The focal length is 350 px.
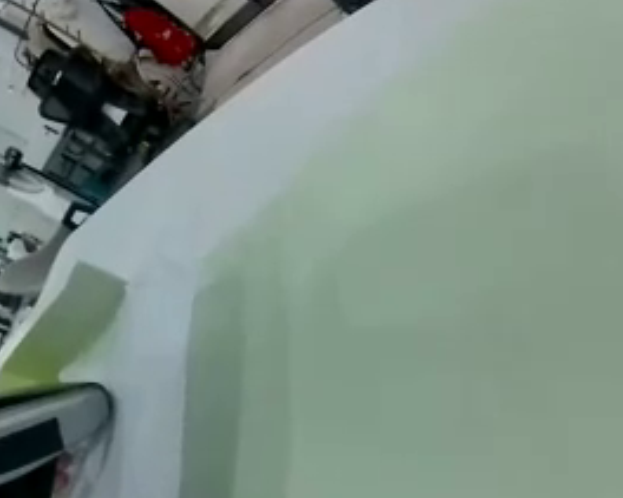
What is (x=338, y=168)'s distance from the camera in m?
0.170

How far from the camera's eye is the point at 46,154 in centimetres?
338.6

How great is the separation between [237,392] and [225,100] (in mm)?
2613

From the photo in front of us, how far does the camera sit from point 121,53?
8.351 feet

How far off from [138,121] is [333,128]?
2461 millimetres

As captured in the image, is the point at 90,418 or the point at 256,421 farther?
the point at 90,418

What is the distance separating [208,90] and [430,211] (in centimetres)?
301.0

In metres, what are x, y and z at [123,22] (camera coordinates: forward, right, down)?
(2.436, -1.279, -1.869)

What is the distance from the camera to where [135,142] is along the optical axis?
7.548 feet

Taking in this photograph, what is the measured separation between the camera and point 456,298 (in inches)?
4.37

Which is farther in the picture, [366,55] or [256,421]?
[366,55]

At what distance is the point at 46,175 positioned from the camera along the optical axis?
267.6 cm

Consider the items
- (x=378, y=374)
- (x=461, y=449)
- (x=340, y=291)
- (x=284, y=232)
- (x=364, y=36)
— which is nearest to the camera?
(x=461, y=449)

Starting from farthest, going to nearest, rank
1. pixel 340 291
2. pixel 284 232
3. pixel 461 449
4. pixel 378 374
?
pixel 284 232
pixel 340 291
pixel 378 374
pixel 461 449

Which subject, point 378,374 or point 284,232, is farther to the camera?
point 284,232

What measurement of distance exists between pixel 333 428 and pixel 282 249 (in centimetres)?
8.3

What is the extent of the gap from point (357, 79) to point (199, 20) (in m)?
3.428

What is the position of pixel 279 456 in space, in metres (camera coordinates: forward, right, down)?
(0.111, -0.007, 0.071)

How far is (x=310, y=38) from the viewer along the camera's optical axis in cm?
212.8

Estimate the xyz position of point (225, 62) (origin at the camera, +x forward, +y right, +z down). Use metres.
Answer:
(2.827, -0.596, -1.532)

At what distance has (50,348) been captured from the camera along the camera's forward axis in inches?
7.62

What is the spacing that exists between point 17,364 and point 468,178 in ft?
0.942

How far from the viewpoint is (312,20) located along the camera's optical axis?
2242 millimetres
